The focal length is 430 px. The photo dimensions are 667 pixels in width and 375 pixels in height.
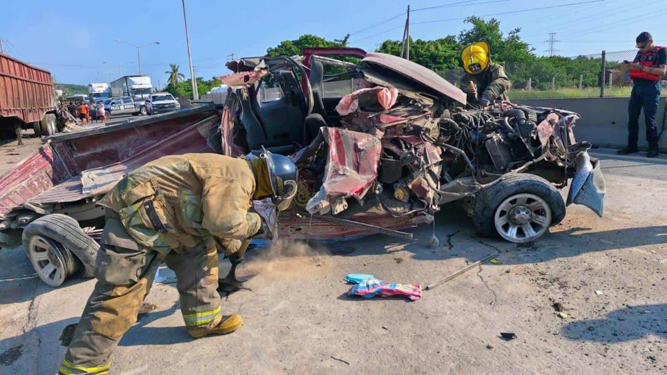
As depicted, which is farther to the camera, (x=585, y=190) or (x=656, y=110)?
(x=656, y=110)

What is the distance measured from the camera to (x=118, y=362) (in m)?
2.75

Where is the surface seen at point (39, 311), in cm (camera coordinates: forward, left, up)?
(349, 237, -100)

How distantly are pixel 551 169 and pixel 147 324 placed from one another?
13.9 feet

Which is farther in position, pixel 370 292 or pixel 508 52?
pixel 508 52

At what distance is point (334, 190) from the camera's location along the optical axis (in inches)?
147

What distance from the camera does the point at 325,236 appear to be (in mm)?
4227

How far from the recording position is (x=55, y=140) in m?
5.01

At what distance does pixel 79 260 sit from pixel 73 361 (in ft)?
5.59

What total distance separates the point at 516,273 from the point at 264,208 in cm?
221

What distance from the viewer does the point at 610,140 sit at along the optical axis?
9.19 metres

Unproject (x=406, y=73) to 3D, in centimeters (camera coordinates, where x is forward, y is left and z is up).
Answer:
(467, -78, 123)

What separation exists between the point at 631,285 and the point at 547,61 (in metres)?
14.6

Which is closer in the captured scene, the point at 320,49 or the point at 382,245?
the point at 382,245

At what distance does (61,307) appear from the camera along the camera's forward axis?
353 centimetres

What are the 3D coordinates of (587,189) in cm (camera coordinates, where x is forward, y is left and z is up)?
(421, -247, -2)

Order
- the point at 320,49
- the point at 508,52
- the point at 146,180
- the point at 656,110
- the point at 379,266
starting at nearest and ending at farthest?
the point at 146,180 < the point at 379,266 < the point at 320,49 < the point at 656,110 < the point at 508,52

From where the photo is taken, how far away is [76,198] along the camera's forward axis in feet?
13.9

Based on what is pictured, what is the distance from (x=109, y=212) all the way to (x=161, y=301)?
1171 millimetres

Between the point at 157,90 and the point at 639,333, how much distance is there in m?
69.9

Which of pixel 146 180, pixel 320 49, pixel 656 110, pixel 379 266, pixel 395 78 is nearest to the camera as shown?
pixel 146 180

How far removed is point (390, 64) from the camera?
15.4 feet

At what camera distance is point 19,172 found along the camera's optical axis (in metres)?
4.55
